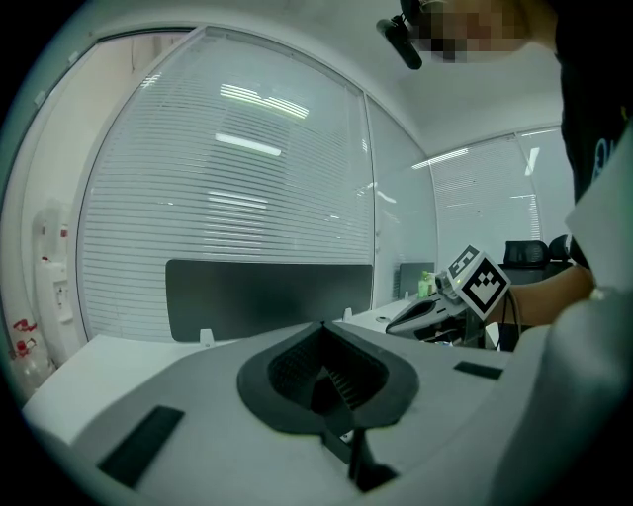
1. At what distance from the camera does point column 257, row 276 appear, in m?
The camera is 0.428 meters from point column 257, row 276.
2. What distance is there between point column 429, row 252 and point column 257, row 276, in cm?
roughly 160.0 centimeters
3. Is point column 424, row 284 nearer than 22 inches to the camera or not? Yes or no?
no
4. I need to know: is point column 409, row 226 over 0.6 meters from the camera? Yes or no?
yes
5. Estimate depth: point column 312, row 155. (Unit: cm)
Point column 312, row 155 sits about 59.5 centimeters away.
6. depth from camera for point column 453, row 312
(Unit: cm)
14.6 centimeters.
